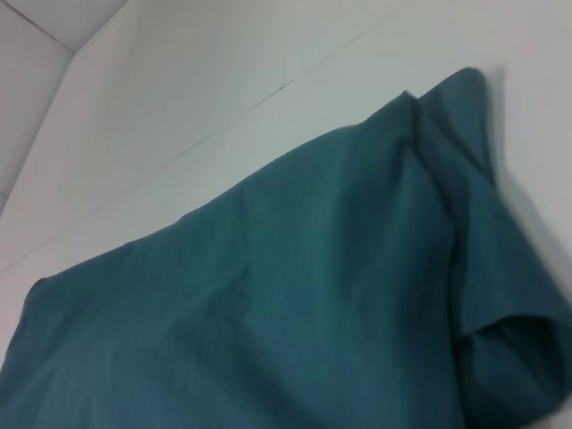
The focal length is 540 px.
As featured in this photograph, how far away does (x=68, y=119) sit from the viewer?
953 mm

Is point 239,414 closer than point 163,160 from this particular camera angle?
Yes

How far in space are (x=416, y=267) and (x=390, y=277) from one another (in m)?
0.013

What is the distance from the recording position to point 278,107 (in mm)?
454

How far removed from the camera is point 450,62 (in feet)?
1.092

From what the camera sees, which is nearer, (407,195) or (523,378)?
(523,378)

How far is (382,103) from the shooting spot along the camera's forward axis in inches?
14.17

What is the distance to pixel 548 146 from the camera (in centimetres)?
25.7

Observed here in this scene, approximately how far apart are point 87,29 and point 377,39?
91.5 centimetres

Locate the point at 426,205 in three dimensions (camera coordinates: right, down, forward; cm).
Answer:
(6.5, -0.6, 25.9)

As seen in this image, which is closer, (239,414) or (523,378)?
(523,378)

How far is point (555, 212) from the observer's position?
0.782 feet

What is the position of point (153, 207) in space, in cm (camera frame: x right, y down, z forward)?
(-13.4, -0.9, 53.0)

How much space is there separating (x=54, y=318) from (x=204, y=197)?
0.710ft

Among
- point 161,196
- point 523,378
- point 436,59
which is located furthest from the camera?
point 161,196

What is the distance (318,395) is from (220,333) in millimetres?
99

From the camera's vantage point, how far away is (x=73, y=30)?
3.722ft

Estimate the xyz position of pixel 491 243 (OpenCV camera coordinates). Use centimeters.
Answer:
(8.8, 1.2, 24.0)

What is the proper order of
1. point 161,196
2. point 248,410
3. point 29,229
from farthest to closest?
point 29,229
point 161,196
point 248,410

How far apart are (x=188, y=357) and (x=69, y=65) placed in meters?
1.000

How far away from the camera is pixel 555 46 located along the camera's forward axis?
0.930ft

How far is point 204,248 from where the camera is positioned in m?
0.411

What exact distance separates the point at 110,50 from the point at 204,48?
41.7 centimetres
